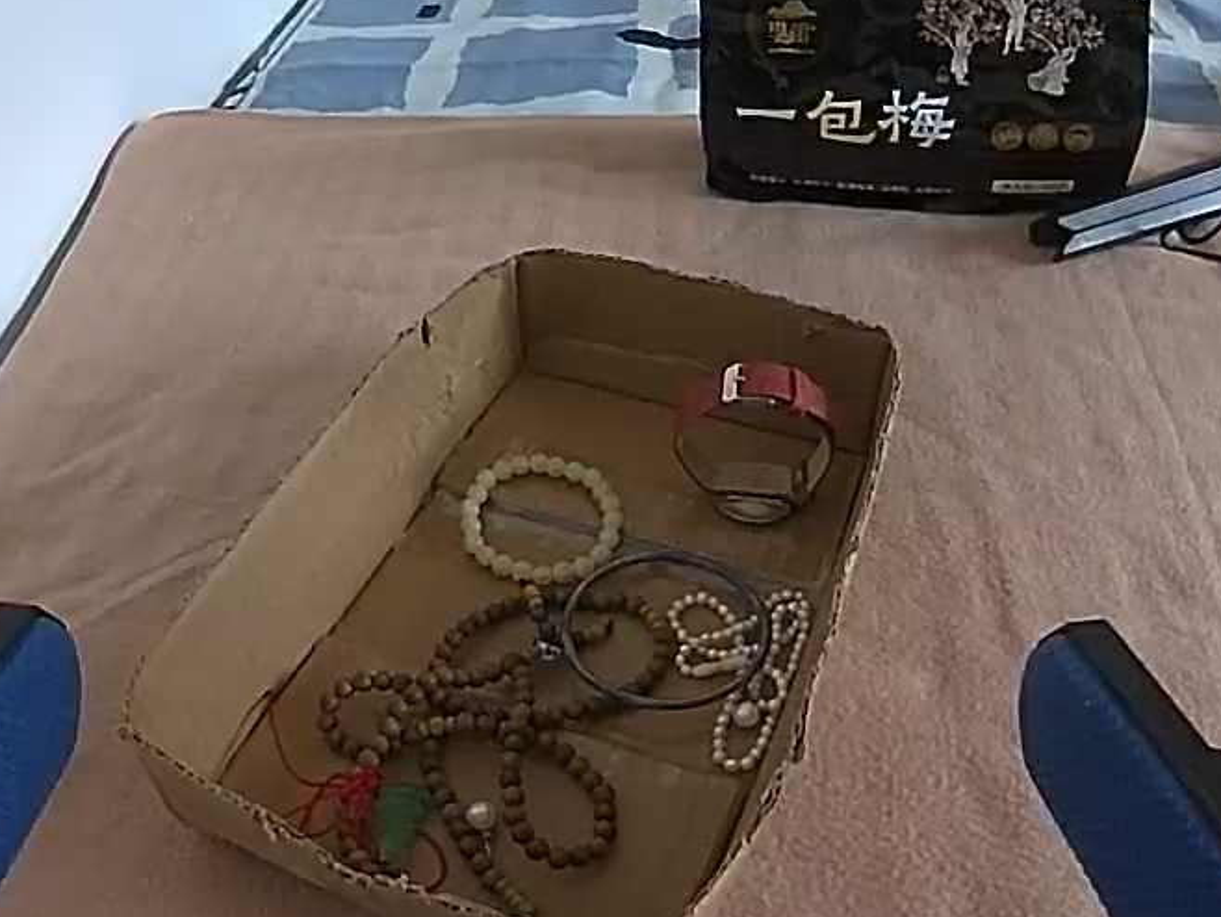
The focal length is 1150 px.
[request] In the picture, would the red watch be moved right or left to get to the cardboard box at [559, 353]?
[a] right
[b] left
[reply] b
[request] Is the red watch wider than 4 centimeters in width?
[a] Yes
[b] No
[reply] a
